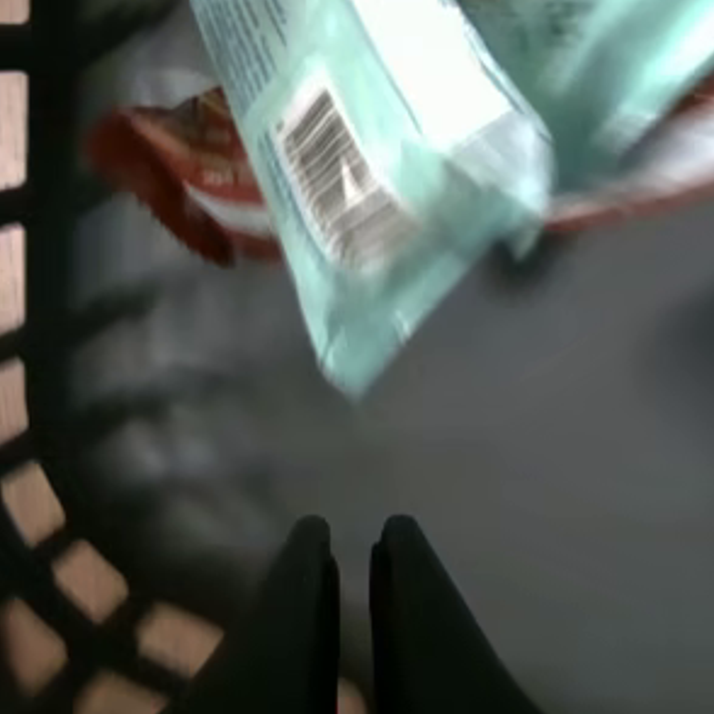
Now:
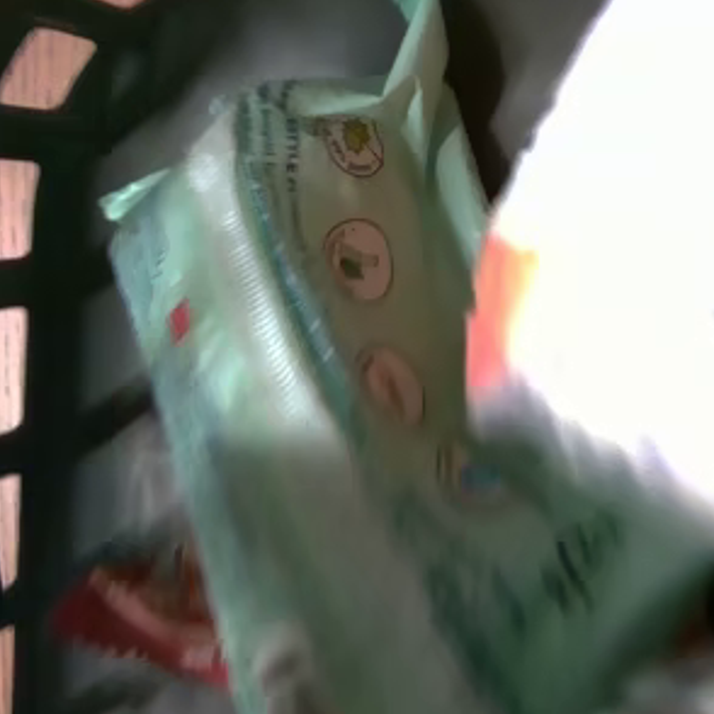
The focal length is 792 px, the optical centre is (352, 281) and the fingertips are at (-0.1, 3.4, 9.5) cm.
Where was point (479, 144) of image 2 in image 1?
out of view
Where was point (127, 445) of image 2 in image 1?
[128, 54]
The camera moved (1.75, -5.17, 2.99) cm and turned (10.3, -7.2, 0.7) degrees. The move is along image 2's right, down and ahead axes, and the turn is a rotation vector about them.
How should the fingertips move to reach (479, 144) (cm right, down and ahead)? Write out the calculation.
Match in image 1: out of view, so can't triangulate
Depth ≈ 12.6 cm
Right of the camera = (x - centre x) * depth / focal length = (479 - 352) * 12.6 / 792 = 2.0 cm
Down from the camera = (y - centre y) * depth / focal length = (144 - 281) * 12.6 / 792 = -2.2 cm
From the fingertips = (right, down, depth) - fingertips = (2.0, -2.2, 12.6) - (-0.1, 3.4, 9.5) = (2.1, -5.6, 3.1) cm
Between the fingers? no
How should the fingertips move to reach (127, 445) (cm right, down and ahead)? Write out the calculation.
Match in image 1: (128, 54)
Lens distortion: small
Without the rotation = (128, 54) rotated by (-10.3, 7.2, -0.7) degrees = (236, 208)
Shift in y = 208 - 445 = -237 px
Pixels from centre = 208 - 281 = -73 px
Depth = (focal length * move down - pixels from centre * move ahead) / shift = (792 * (-5.17) - (-73) * 2.99) / (-237) = (-4094.64 - (-218.27)) / (-237) = -3876.37 / (-237) = 16.4 cm
Right of the camera = (x - centre x) * depth / focal length = (127 - 352) * 16.4 / 792 = -4.7 cm
Down from the camera = (y - centre y) * depth / focal length = (445 - 281) * 16.4 / 792 = 3.4 cm
From the fingertips = (right, down, depth) - fingertips = (-4.7, 3.4, 16.4) - (-0.1, 3.4, 9.5) = (-4.6, 0.0, 6.9) cm
Between the fingers? no
